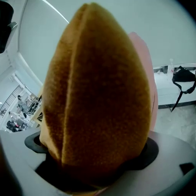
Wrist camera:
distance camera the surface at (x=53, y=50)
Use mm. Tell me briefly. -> Roughly 581 millimeters from the viewpoint.
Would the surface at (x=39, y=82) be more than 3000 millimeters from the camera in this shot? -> No
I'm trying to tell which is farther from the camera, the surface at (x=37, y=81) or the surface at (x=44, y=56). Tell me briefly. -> That's the surface at (x=37, y=81).
